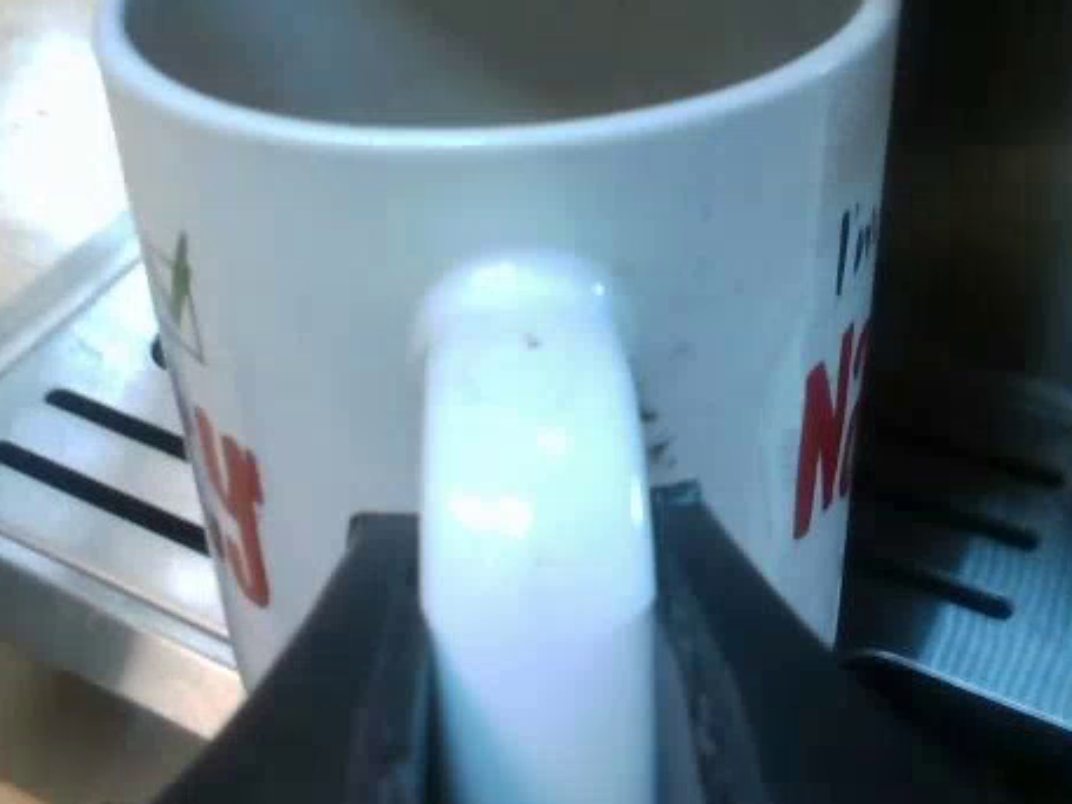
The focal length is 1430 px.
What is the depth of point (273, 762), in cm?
7.4
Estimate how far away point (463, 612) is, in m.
0.10
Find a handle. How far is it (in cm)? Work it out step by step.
Position in the image: (538, 563)
Endpoints: (420, 538), (648, 536)
Span in pixels = √((648 - 420)² + (538 - 536)²) = 228 px
True span ≈ 1.6 cm
Distance = focal length · true span / span in pixels = 1430 · 1.6 / 228 = 10.0 cm
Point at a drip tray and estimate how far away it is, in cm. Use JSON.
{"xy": [8, 587], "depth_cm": 24.8}
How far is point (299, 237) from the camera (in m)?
0.13
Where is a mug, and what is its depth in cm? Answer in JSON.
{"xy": [503, 151], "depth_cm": 12.1}
